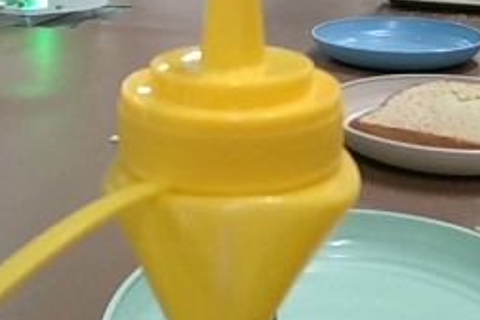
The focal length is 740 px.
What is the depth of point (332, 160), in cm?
11.5
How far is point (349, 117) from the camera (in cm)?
58.7
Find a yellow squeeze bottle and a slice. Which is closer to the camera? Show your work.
Yellow squeeze bottle: at (231, 122), depth ≈ 10.6 cm
Slice: at (433, 113), depth ≈ 56.7 cm
Comparison: 10.6 < 56.7
Answer: yellow squeeze bottle
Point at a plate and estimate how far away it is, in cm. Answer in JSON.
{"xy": [421, 311], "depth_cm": 32.8}
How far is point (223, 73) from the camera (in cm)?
11.3
